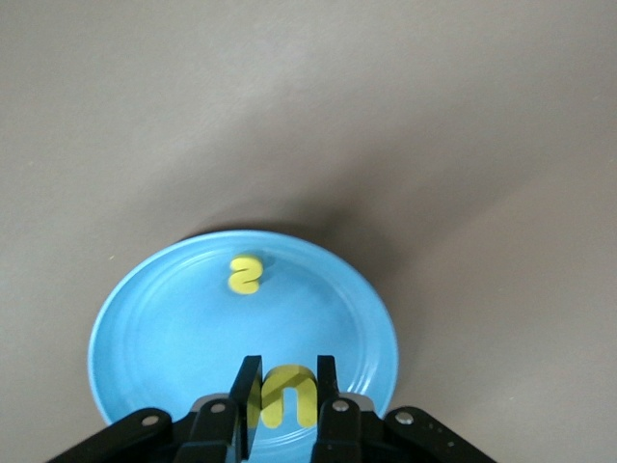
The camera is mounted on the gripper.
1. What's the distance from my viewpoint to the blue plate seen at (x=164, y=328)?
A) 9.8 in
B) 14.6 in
A) 9.8 in
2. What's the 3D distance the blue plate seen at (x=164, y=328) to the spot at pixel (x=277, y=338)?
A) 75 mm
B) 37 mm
A) 75 mm
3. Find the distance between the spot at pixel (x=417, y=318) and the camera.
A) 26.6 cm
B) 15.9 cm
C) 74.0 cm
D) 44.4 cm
A) 26.6 cm
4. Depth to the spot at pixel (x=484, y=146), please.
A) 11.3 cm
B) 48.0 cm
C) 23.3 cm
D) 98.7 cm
C) 23.3 cm
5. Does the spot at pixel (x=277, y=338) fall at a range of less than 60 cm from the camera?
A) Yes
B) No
A) Yes
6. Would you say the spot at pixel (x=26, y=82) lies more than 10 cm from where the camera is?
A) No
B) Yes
B) Yes
